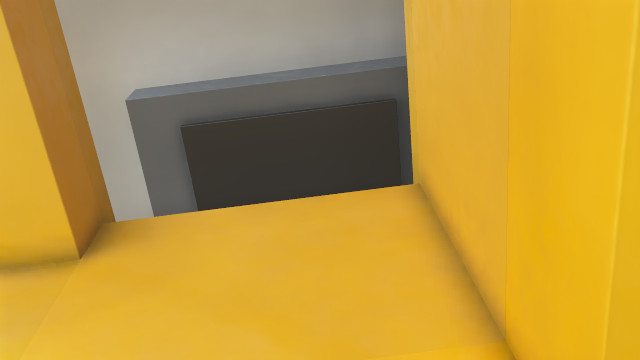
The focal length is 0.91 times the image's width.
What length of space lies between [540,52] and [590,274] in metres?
0.14

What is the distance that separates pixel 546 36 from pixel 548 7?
1.7cm

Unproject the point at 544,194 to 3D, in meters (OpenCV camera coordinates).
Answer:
(0.147, 0.009, 0.386)

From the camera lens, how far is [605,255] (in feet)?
1.03

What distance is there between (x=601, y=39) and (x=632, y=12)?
30 mm

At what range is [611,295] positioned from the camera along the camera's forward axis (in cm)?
31.6

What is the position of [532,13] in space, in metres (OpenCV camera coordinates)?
(0.133, -0.104, 0.369)

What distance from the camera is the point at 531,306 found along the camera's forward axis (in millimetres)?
438

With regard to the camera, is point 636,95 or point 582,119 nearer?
point 636,95

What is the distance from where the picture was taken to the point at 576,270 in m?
0.35

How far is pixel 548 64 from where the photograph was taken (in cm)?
35.4

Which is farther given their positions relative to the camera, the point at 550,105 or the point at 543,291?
the point at 543,291

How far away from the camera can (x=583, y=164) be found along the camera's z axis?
325mm

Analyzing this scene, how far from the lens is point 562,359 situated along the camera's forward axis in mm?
391

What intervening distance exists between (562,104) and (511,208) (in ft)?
0.43

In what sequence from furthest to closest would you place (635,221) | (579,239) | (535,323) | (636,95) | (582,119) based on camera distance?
(535,323)
(579,239)
(582,119)
(635,221)
(636,95)

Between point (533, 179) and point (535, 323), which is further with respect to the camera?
point (535, 323)

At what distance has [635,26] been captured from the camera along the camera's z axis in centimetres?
26.1

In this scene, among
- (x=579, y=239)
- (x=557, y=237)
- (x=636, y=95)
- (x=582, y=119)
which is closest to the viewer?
(x=636, y=95)

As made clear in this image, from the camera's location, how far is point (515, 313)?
1.567ft

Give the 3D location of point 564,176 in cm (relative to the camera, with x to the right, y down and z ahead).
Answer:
(14.6, -0.2, 35.2)

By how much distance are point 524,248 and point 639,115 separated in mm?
180
